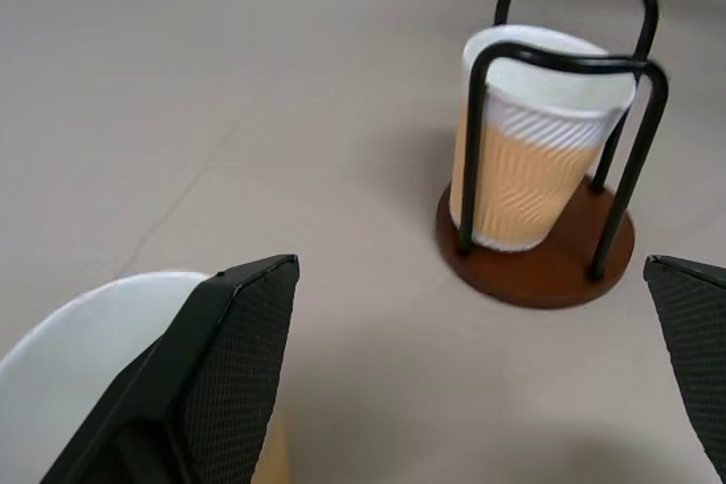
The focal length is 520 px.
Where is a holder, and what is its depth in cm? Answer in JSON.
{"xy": [571, 268], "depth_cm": 25.3}
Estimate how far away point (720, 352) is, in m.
0.079
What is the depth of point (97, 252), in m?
0.287
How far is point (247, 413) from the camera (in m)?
0.076
